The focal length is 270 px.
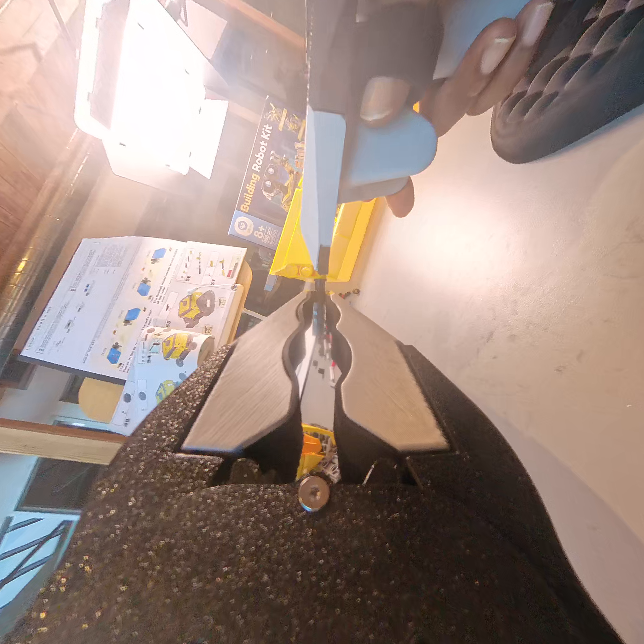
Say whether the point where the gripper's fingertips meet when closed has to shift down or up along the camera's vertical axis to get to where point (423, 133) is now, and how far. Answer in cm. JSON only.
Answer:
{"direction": "up", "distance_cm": 6.9}

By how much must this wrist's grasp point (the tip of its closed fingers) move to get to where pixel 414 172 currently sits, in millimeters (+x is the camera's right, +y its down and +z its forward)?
(42, -54, -29)

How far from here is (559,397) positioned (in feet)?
0.41

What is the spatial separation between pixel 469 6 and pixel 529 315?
140mm

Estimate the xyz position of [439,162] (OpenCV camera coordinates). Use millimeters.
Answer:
(122, -166, 281)

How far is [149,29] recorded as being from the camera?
47.7cm

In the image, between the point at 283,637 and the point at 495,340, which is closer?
the point at 283,637

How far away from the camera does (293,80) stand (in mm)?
665

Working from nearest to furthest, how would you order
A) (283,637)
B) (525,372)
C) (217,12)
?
1. (283,637)
2. (525,372)
3. (217,12)

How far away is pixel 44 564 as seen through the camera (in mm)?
3042

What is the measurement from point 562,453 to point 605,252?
0.306 feet

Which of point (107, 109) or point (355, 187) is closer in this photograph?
point (355, 187)

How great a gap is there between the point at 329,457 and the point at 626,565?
151 millimetres

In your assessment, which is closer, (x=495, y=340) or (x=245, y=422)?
(x=245, y=422)

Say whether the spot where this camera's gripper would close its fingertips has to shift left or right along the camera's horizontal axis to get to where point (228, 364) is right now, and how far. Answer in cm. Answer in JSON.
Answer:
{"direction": "left", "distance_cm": 3.0}

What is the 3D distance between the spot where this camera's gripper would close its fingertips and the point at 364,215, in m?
0.30

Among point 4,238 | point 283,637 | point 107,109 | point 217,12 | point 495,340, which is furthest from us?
point 4,238

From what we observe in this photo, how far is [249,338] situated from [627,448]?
0.15 m

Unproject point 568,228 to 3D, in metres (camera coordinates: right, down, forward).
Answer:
(0.130, -0.050, 0.143)

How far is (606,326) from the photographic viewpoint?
116 millimetres

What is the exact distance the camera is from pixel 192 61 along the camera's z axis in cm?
55.3

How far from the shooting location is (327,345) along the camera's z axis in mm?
420

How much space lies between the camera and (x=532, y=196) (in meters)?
0.17

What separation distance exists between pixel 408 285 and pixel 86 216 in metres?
4.06

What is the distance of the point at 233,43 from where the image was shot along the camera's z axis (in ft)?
2.05

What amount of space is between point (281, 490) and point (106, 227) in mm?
4104

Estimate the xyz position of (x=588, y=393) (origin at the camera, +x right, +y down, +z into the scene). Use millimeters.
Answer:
(114, 31, 116)
